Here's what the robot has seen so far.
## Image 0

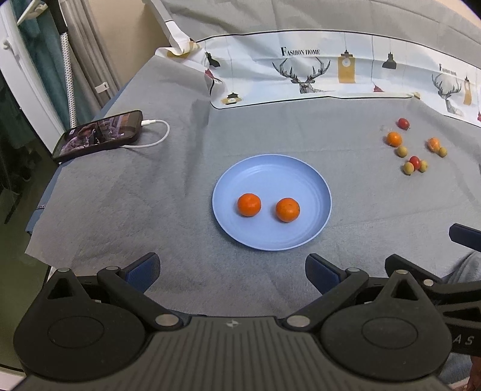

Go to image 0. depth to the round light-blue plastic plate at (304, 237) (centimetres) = 32.7
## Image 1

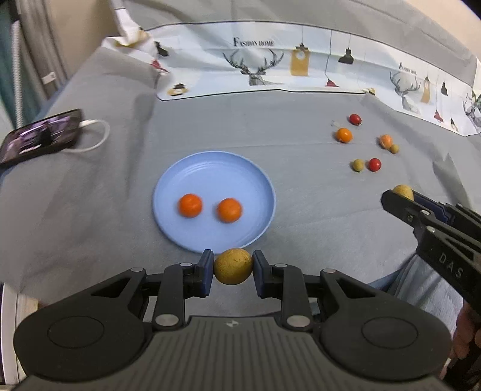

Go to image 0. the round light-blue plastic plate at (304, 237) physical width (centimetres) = 19.9
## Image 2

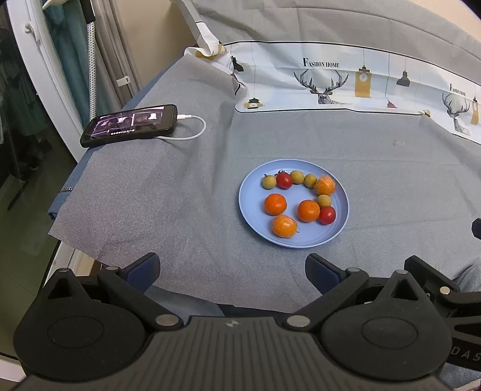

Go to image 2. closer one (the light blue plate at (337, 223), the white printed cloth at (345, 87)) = light blue plate
